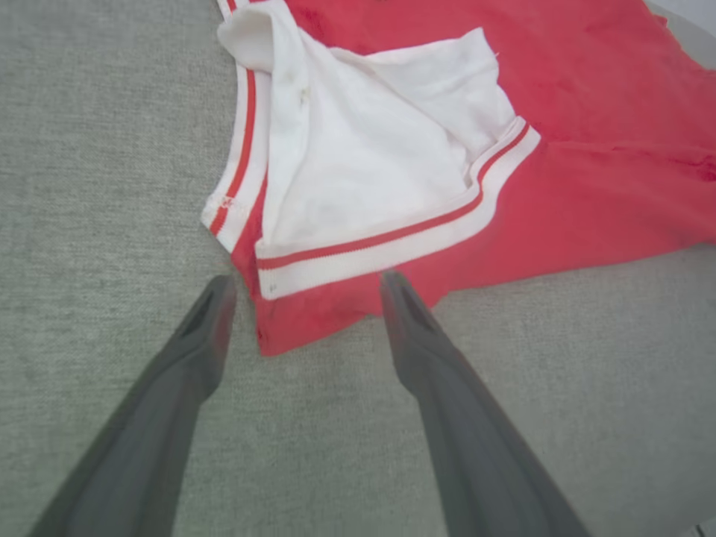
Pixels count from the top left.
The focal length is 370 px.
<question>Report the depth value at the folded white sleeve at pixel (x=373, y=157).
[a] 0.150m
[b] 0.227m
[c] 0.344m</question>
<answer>[a]</answer>
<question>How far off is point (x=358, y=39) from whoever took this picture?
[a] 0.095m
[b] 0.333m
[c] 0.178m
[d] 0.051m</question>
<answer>[c]</answer>
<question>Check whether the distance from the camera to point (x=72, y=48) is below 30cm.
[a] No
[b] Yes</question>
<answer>[b]</answer>
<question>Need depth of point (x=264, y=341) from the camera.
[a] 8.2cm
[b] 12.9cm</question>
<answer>[b]</answer>
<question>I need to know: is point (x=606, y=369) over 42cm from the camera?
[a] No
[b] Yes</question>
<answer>[a]</answer>
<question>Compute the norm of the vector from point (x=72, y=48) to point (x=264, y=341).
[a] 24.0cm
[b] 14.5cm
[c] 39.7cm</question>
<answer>[b]</answer>
